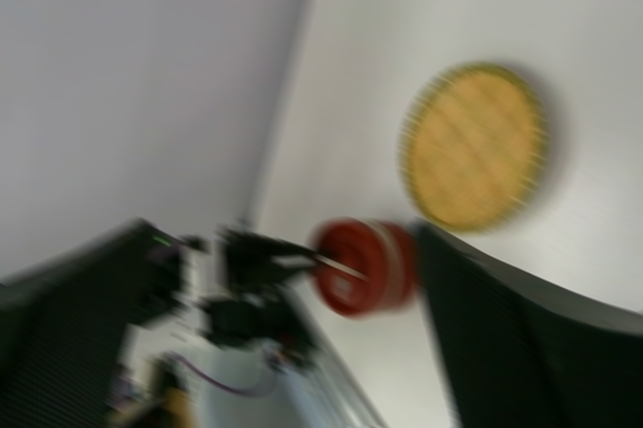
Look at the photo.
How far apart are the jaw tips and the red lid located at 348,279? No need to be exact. Approximately 0.39 meters
